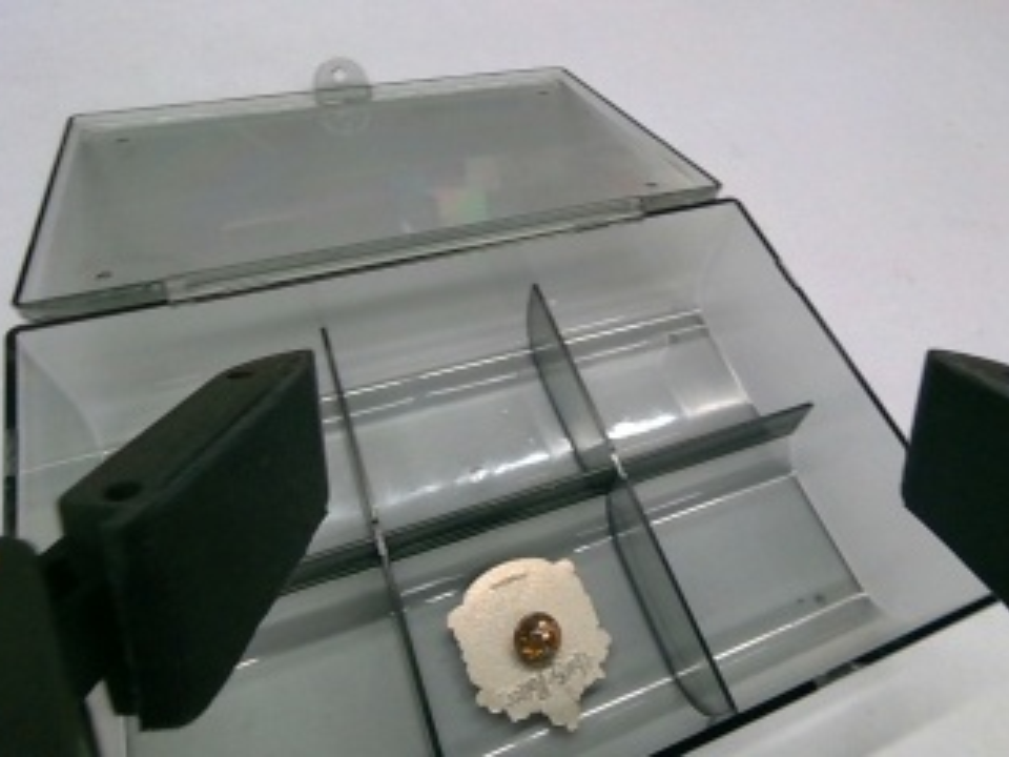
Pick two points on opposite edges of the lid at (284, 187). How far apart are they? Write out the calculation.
True size ≈ 18.1 cm
Endpoints: (44, 220), (653, 137)
Size in the image = √((653 - 44)² + (220 - 137)²) = 615 px
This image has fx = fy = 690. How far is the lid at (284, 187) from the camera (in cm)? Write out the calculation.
Depth = focal length · true size / size in the image = 690 · 18.1 / 615 = 20.3 cm
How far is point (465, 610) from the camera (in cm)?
16.4
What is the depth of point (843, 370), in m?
0.17
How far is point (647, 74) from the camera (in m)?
0.30
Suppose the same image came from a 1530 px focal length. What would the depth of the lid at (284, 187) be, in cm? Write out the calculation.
Depth = focal length · true size / size in the image = 1530 · 18.1 / 615 = 45.0 cm
